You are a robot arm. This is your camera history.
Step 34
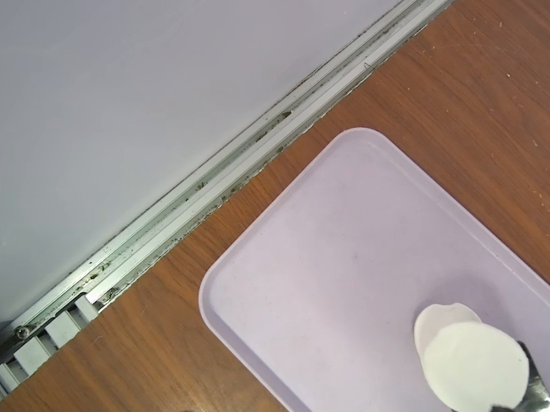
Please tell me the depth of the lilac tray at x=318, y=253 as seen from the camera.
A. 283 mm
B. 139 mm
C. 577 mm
A
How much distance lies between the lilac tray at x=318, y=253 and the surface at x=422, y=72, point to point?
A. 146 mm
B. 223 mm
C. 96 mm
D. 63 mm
B
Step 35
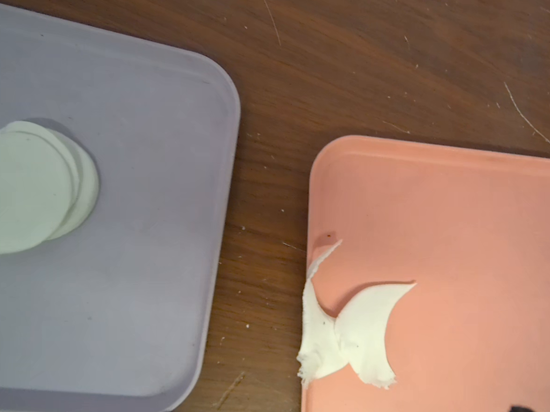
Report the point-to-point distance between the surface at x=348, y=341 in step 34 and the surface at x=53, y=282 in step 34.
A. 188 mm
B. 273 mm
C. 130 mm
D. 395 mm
B
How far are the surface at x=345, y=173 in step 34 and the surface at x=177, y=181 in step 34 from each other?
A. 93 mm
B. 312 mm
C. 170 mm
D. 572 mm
C
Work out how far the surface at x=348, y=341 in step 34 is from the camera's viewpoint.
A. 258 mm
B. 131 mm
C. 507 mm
A
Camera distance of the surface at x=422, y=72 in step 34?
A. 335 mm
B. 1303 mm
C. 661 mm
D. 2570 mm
A
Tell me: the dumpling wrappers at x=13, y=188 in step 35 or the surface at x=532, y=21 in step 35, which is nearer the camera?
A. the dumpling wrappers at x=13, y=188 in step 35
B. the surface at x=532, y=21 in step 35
A
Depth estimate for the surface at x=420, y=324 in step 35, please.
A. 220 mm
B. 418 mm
A
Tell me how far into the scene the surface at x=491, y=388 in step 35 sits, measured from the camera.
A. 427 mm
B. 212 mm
B
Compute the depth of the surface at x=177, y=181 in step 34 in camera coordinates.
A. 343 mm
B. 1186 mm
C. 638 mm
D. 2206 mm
A
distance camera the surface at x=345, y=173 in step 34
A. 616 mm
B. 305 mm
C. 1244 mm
B
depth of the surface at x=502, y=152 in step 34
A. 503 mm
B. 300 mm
B
